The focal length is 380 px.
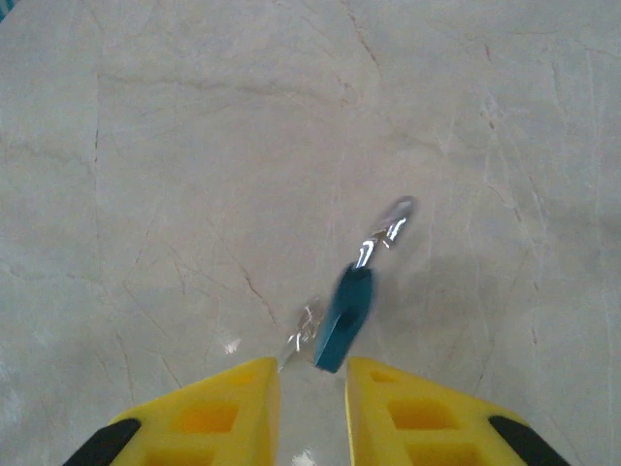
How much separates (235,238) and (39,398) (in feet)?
0.43

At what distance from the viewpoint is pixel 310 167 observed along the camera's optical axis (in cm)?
15.2

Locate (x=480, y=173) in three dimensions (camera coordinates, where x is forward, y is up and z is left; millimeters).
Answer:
(130, 21, -60)

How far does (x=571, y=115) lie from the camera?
4.84 inches

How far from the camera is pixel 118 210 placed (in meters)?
0.18

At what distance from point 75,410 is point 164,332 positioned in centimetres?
6.2

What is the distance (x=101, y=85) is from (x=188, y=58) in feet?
0.18

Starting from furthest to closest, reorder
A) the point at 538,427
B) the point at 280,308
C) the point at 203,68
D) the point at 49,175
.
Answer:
the point at 49,175
the point at 203,68
the point at 280,308
the point at 538,427

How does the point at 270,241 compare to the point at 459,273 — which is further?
the point at 270,241

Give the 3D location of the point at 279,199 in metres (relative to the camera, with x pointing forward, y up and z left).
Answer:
(0.155, 0.014, 0.011)

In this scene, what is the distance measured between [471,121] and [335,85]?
5.4cm

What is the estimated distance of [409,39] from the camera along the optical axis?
5.69 inches

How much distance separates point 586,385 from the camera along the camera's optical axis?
11.3cm

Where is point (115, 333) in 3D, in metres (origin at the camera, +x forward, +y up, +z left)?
(0.174, -0.046, 0.087)

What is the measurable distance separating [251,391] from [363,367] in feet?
0.08

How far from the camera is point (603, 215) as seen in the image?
0.383 feet

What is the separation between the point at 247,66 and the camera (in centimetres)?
16.8

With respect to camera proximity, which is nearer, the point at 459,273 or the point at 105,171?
the point at 459,273

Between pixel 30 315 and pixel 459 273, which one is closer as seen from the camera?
pixel 459 273

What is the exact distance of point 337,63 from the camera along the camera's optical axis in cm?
15.4

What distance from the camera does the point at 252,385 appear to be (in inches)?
2.99

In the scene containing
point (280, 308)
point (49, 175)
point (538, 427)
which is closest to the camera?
point (538, 427)

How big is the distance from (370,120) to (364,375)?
99mm
